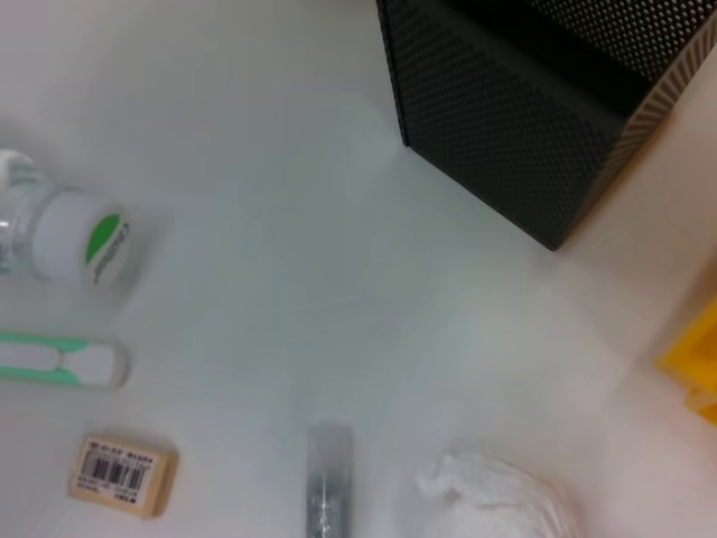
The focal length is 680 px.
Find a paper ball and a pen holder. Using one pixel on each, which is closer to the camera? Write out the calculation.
Paper ball: at (493, 493), depth ≈ 21.8 cm
Pen holder: at (527, 124), depth ≈ 17.4 cm
Depths: 17.4 < 21.8
Closer: pen holder
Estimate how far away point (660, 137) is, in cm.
24.7
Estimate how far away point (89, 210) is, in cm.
22.8
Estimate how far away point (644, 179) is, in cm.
24.4
